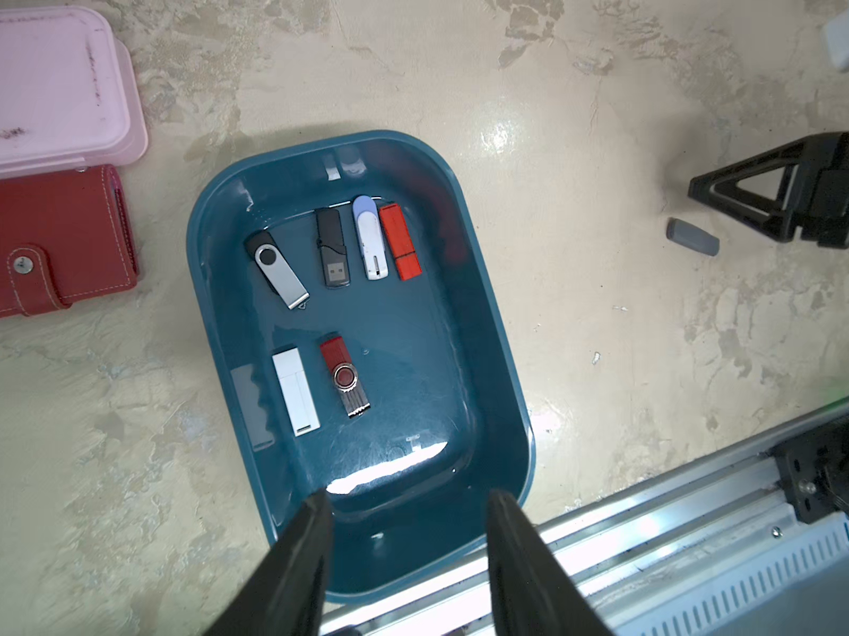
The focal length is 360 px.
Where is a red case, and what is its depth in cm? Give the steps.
Location: (55, 219)
Edge pixels: (15, 178), (36, 314)
Apparent size = √((36 − 15)² + (314 − 178)²) = 138 px
Physical size ≈ 7.9 cm
Distance from the camera = focal length × physical size / apparent size = 360 × 7.9 / 138 = 20.6 cm
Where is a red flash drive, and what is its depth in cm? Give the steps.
Location: (391, 217)
Edge pixels: (387, 205), (411, 278)
Apparent size = √((411 − 387)² + (278 − 205)²) = 77 px
Physical size ≈ 5.5 cm
Distance from the camera = focal length × physical size / apparent size = 360 × 5.5 / 77 = 25.7 cm
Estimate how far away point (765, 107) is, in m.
0.375
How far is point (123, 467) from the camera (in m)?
0.234
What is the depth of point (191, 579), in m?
0.236
